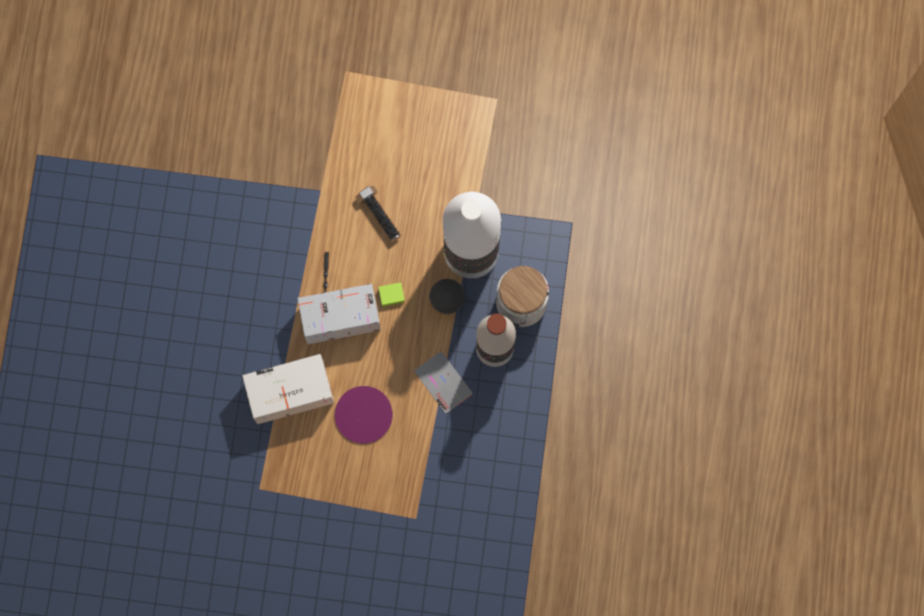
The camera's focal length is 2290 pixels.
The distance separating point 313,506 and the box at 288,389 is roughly 0.19 m.
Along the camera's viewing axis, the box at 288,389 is 3.58 m out.
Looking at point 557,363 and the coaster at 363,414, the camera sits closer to the coaster at 363,414.
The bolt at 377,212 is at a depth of 3.68 m.
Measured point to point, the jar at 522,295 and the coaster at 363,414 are 0.32 m apart.
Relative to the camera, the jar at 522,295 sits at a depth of 3.56 m.
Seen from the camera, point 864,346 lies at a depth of 4.48 m.
